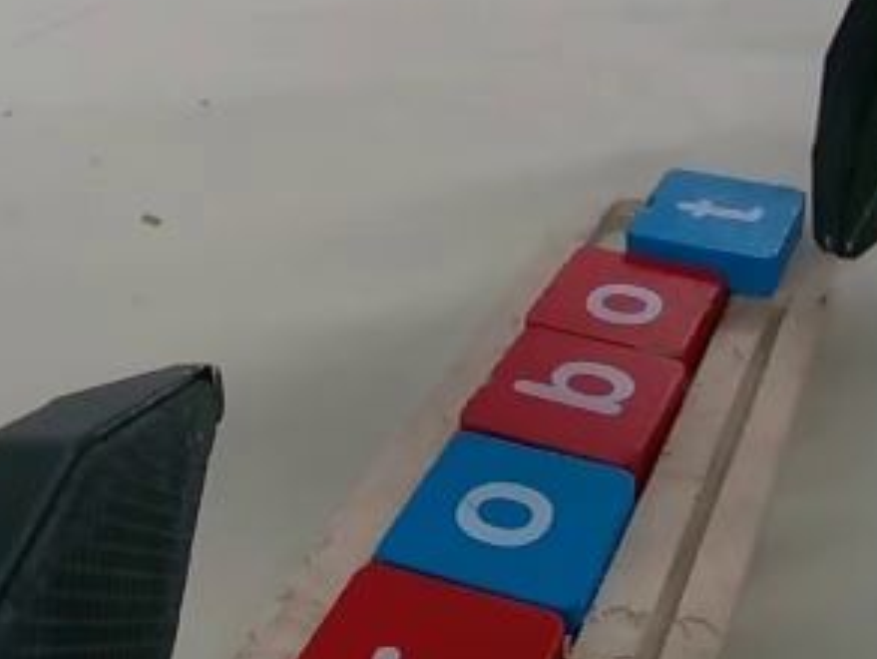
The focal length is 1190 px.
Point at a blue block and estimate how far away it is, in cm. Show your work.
Pixel: (522, 522)
Edges: (419, 486), (611, 554)
Size in the image = sqrt((611 - 419)**2 + (554 - 486)**2) = 204 px
True size ~ 3.0 cm
Depth = focal length * true size / size in the image = 1190 * 3.0 / 204 = 17.5 cm
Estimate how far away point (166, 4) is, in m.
0.38
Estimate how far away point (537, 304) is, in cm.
21.5
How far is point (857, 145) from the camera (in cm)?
21.2
